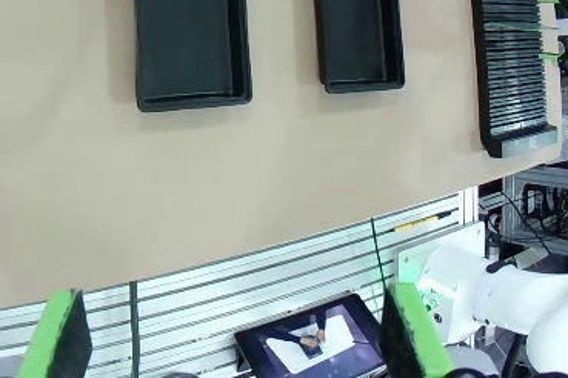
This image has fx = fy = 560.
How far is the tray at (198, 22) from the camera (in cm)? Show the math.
Physical size ≈ 12.8 cm
Endpoints: (136, 25), (245, 21)
Size in pixels = √((245 - 136)² + (25 - 21)²) = 109 px
Distance = focal length × physical size / size in pixels = 560 × 12.8 / 109 = 65.8 cm
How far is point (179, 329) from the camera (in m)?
0.805
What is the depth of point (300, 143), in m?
0.716
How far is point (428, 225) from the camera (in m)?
1.012
